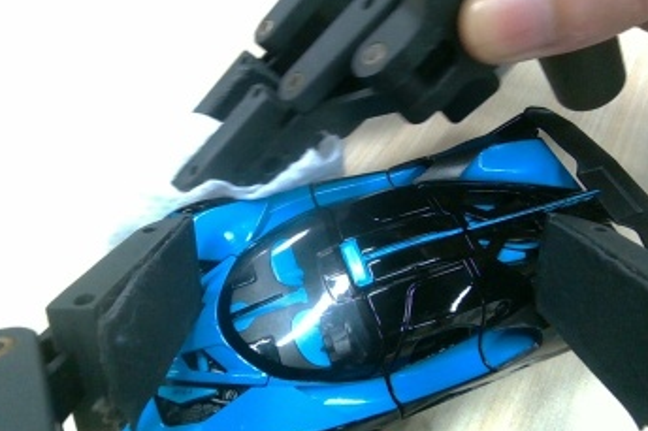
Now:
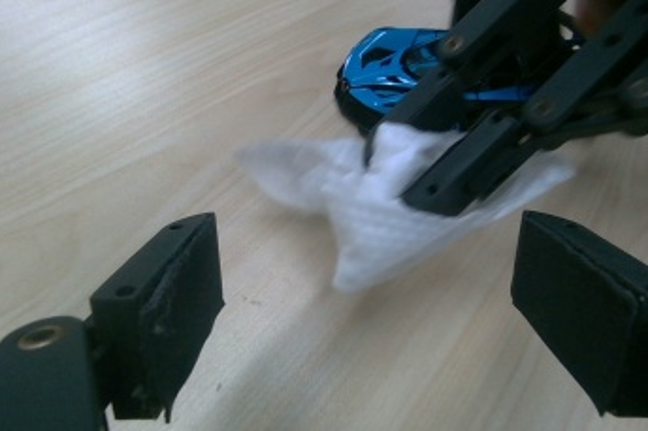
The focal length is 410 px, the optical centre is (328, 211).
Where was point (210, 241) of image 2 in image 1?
on the gripper
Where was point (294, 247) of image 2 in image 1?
out of view
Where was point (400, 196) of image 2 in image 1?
moved
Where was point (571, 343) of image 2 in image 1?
on the gripper
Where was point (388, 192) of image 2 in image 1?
moved
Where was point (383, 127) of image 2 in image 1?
moved
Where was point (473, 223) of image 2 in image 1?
moved
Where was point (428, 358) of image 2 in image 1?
out of view
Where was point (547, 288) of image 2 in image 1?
on the gripper
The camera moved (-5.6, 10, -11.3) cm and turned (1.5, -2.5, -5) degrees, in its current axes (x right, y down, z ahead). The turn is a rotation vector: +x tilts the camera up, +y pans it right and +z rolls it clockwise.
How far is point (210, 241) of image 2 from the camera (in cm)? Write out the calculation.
Same point in image 1: it moves with the camera, so can't triangulate
Depth by eye ≈ 8.9 cm
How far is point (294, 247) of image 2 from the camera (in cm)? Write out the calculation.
Same point in image 1: out of view, so can't triangulate
Depth by eye ≈ 17.0 cm
